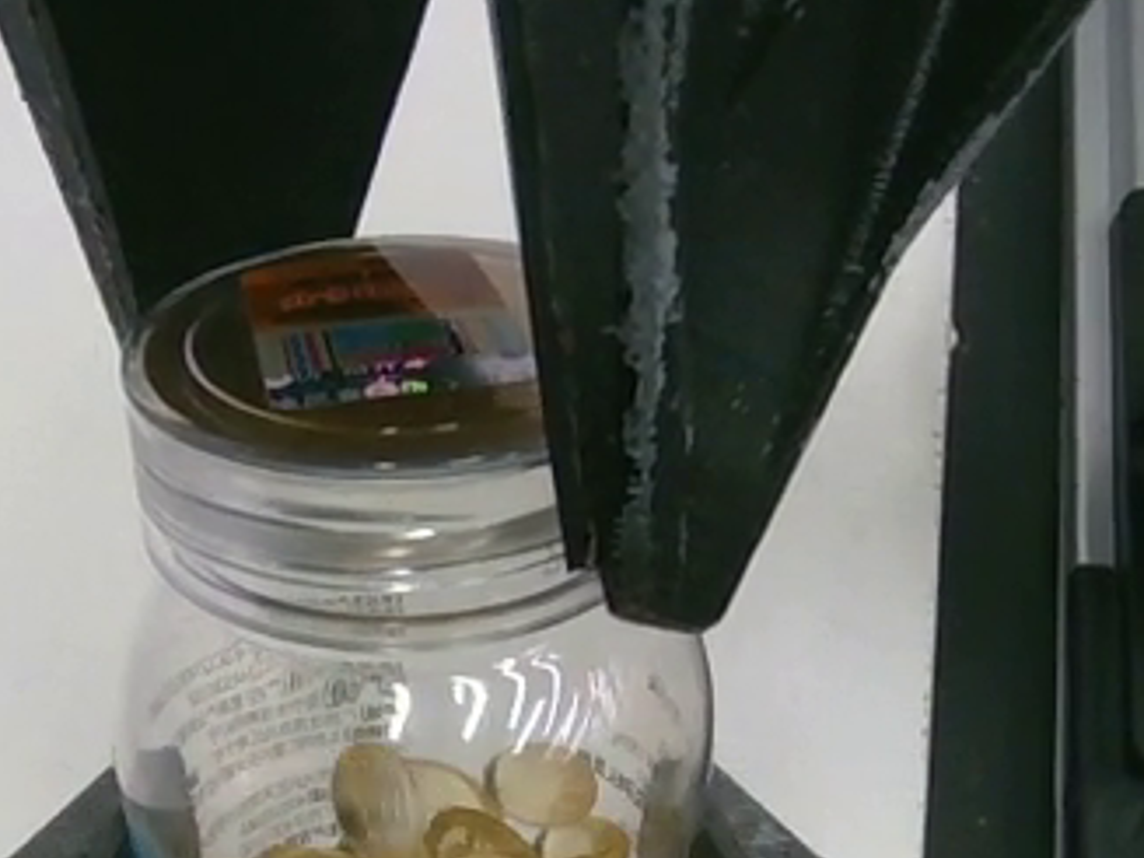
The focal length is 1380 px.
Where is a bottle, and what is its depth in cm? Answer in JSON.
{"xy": [411, 772], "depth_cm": 10.2}
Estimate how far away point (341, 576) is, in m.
0.094
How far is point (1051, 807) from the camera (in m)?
0.358
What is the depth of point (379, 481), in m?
0.089
